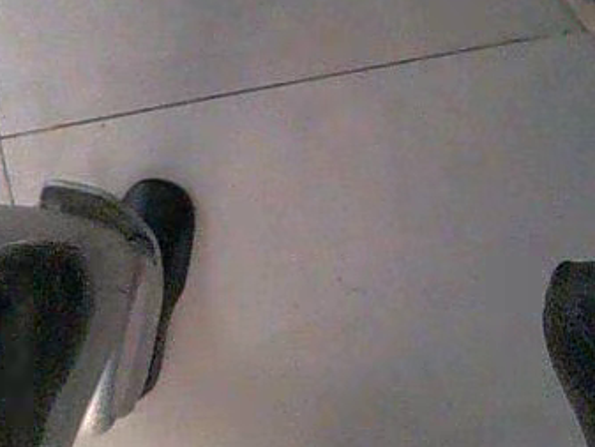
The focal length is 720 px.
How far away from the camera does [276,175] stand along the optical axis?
2.044 ft

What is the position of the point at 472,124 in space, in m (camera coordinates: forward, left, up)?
(0.634, -0.152, 0.087)

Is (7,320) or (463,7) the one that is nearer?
(7,320)

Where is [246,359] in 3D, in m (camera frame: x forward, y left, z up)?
(0.639, 0.046, -0.121)

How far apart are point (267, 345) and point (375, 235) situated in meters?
0.14

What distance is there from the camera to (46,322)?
3.44 inches

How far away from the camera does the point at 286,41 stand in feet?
1.99

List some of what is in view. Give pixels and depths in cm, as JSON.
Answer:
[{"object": "tiled floor", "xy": [366, 121], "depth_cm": 62.5}]

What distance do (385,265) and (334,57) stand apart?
0.614 feet

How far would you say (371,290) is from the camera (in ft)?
2.11

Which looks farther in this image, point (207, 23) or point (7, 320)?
point (207, 23)

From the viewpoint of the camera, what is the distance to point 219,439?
642 mm

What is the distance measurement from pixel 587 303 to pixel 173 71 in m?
0.55

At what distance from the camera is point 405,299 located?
2.118ft

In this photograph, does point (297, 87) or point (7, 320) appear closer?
point (7, 320)

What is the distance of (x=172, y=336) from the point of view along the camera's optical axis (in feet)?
2.07

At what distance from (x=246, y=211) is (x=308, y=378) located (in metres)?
0.16

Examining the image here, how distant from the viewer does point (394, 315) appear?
646 millimetres
